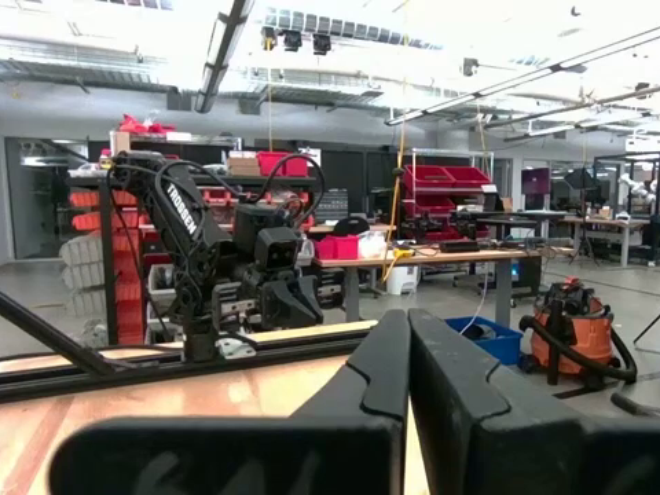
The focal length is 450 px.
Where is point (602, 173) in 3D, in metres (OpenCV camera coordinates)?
(3.364, -0.908, 5.243)

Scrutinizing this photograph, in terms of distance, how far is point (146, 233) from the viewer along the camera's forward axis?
2301mm

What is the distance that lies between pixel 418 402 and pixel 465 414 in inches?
1.12

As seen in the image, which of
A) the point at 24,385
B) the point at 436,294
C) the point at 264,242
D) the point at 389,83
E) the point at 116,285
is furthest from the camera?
the point at 389,83

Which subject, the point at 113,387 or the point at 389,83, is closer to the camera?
the point at 113,387

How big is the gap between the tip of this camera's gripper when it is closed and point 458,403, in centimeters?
4.4

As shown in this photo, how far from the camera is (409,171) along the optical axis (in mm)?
4846

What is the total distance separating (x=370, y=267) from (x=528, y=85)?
12.957 feet

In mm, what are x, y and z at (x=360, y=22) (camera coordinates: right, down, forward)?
(303, -2167, 4274)

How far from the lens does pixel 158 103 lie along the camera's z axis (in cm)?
549.9

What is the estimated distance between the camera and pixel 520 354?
2807 millimetres

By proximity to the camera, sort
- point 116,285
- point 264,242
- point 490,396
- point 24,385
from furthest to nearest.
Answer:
point 116,285, point 24,385, point 264,242, point 490,396

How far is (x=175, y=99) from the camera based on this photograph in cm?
533.8

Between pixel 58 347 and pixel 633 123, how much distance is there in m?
6.564

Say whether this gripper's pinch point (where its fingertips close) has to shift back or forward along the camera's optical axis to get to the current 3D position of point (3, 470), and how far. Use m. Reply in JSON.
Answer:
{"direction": "forward", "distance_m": 0.368}

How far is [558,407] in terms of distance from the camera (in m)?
0.059

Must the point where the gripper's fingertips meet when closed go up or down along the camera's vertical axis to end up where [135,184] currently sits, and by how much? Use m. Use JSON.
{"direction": "up", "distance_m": 0.120}

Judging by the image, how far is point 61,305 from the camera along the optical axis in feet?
13.137

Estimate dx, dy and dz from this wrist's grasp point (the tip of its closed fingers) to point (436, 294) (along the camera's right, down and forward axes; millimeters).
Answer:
(1060, 459, 4322)

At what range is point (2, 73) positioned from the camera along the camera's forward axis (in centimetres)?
514.9

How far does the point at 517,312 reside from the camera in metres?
3.492

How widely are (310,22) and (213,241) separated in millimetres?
4214

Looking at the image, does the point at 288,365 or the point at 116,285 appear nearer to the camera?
the point at 288,365

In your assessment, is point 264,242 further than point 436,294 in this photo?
No

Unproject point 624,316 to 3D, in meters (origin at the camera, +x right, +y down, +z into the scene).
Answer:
(2.430, 0.572, 3.486)

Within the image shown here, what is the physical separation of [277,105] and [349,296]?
3.397 m

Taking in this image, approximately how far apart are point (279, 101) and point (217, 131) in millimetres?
816
